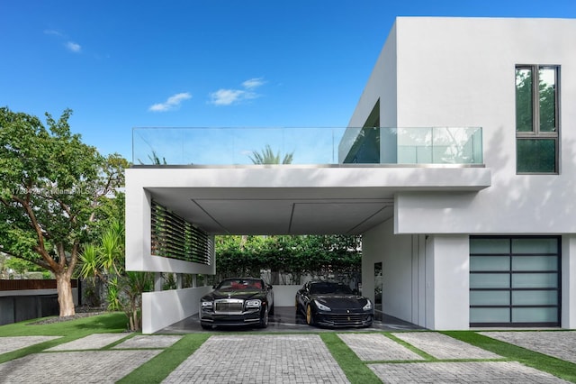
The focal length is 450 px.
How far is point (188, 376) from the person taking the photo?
6391mm

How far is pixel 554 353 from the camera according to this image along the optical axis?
314 inches

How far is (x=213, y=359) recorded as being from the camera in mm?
7582

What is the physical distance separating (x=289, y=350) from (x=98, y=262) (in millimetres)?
6264

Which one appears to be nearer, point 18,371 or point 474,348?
point 18,371

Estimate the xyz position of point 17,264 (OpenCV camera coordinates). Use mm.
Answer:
(-21731, 5822, 36000)

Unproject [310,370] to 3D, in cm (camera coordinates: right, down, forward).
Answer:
(34, 267, 672)

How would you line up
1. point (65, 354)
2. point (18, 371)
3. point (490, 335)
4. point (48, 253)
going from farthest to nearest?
point (48, 253) → point (490, 335) → point (65, 354) → point (18, 371)

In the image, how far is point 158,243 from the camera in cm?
1155

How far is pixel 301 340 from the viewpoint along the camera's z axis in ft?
31.2

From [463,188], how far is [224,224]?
9353 mm

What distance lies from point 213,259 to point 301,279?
431cm

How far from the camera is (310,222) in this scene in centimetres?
1627

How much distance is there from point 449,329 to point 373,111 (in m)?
8.28

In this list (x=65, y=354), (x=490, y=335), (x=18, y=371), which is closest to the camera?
(x=18, y=371)

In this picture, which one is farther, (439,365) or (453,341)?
(453,341)

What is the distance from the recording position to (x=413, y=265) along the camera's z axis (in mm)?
12695

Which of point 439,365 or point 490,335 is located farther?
point 490,335

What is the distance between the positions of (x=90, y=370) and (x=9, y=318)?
45.0 ft

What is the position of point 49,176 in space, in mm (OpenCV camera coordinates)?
(-7783, -515, 14648)

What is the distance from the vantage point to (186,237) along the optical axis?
15.7 metres

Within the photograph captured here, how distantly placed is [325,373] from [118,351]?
4223 millimetres

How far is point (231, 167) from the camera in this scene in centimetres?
1037
